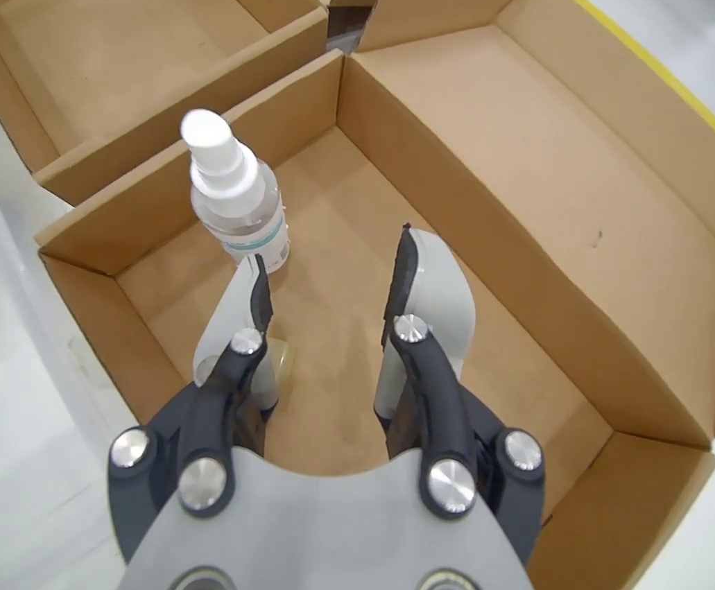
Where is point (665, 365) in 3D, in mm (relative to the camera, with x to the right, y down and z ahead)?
(174, 40, 187)

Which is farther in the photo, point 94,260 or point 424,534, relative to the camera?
point 94,260

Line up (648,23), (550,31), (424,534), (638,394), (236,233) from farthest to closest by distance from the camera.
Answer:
(648,23)
(550,31)
(638,394)
(236,233)
(424,534)

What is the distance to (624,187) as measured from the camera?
246mm

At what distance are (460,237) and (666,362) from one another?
0.456ft

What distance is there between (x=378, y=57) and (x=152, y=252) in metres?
0.205

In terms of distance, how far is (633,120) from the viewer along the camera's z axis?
27.1 cm

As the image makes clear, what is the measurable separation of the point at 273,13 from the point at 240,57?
98 mm

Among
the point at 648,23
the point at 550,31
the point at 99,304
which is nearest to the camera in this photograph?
the point at 99,304

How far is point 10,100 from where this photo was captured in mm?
194

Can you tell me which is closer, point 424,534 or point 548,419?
point 424,534

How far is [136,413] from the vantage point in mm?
151

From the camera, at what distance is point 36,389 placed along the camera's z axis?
0.675 feet

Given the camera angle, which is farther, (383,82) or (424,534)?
(383,82)

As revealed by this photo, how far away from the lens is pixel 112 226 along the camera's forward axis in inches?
7.06

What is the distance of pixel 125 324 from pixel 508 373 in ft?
0.828

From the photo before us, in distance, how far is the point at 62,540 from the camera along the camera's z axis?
0.642 feet

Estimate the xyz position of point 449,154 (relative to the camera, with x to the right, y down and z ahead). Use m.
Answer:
(0.055, -0.084, 0.192)

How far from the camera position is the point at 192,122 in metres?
0.097

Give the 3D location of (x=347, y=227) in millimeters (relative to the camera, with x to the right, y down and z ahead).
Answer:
(-9, -49, 242)

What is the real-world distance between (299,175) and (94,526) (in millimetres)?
266

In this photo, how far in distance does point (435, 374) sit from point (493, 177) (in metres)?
0.156

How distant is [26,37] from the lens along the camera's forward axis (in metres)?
0.234
